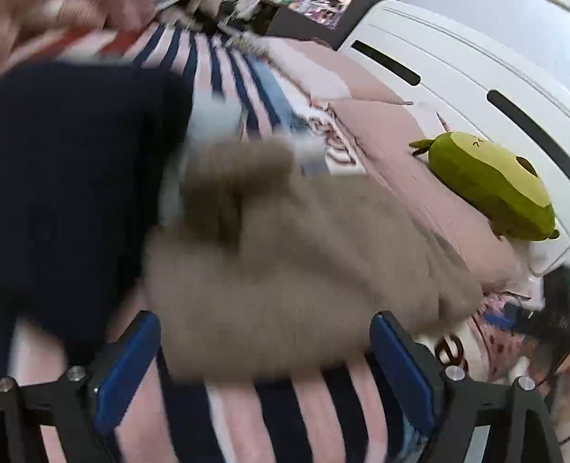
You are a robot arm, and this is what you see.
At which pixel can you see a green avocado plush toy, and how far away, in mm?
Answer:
column 495, row 185, 479 millimetres
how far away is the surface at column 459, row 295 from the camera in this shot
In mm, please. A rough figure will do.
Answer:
318 millimetres
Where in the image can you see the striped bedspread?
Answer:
column 219, row 68
